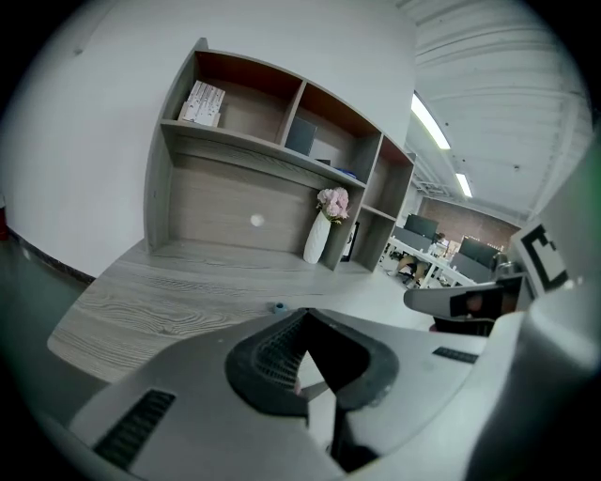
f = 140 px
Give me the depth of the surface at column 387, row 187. about 0.603 meters
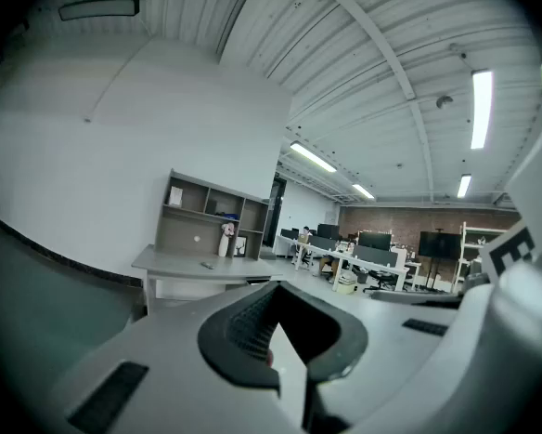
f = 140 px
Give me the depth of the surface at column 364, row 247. about 2.061 meters
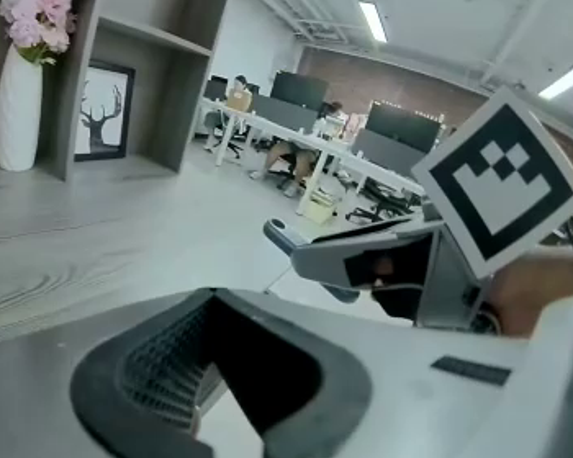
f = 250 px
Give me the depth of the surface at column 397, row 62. about 3.821 meters
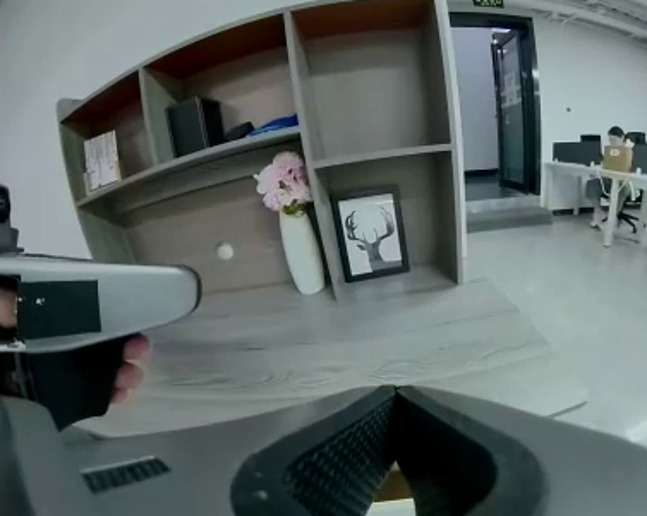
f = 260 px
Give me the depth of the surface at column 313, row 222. about 0.573 meters
